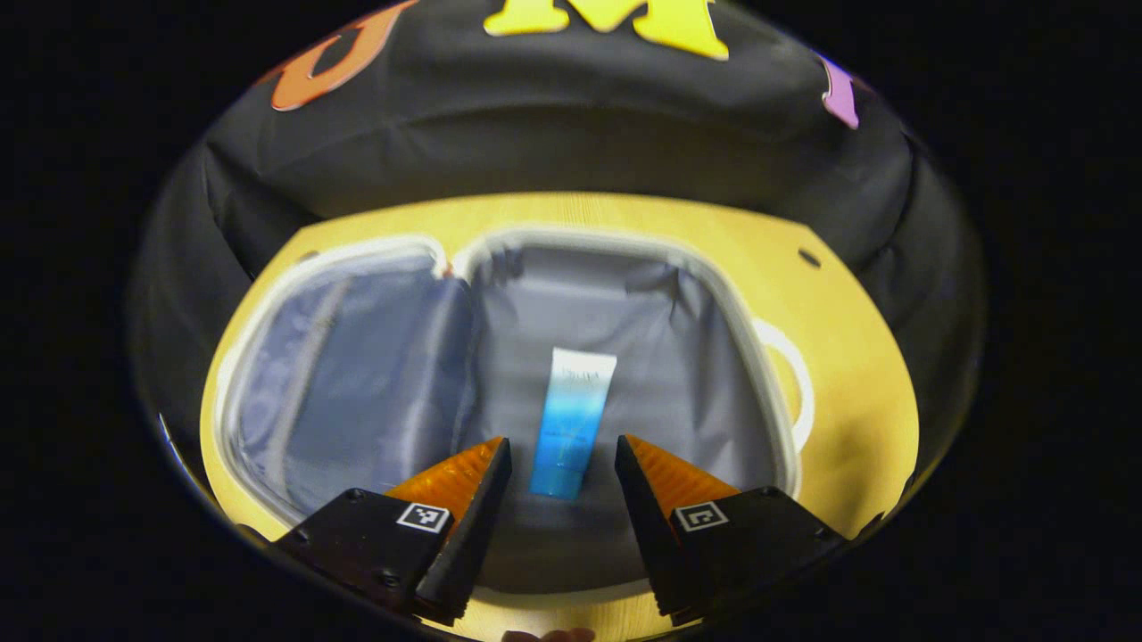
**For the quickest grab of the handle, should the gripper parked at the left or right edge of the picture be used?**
Right.

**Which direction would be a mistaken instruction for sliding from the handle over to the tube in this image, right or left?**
Right.

